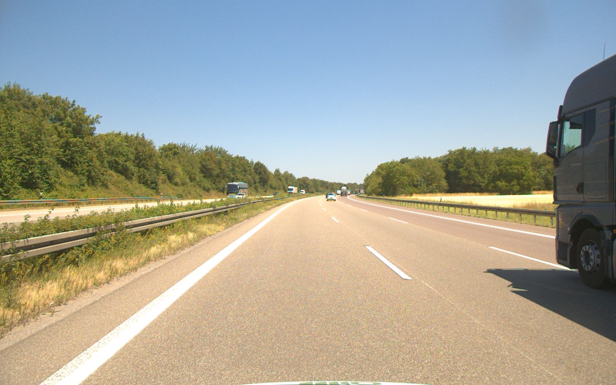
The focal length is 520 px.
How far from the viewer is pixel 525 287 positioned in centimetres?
865

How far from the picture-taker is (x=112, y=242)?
11669 millimetres

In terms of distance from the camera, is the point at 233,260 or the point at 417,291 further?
the point at 233,260

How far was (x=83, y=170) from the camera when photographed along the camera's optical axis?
214ft

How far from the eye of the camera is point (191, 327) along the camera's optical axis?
228 inches

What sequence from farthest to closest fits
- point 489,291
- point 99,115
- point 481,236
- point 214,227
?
point 99,115
point 214,227
point 481,236
point 489,291

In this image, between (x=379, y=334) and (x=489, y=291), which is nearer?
(x=379, y=334)

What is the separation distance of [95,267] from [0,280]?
2.32m

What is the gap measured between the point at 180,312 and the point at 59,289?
2319 millimetres

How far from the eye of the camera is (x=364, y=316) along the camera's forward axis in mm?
6521

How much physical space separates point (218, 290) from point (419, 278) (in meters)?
3.65

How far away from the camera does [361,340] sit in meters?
5.37

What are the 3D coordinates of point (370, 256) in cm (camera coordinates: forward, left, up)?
(1257, -138, -156)

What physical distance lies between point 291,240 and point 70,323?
10787mm

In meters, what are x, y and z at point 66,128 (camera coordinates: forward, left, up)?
(66.22, 31.51, 7.41)

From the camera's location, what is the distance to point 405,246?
1511cm

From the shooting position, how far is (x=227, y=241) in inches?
639

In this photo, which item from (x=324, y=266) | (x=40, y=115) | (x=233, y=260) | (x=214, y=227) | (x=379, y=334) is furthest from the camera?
(x=40, y=115)

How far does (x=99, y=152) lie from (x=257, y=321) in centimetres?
7060

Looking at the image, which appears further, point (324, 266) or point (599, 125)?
point (324, 266)

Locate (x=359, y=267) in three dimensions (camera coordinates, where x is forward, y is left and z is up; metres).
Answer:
(10.70, -0.97, -1.54)

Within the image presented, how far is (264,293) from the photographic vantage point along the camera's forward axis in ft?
26.0

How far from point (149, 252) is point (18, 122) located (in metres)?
49.9
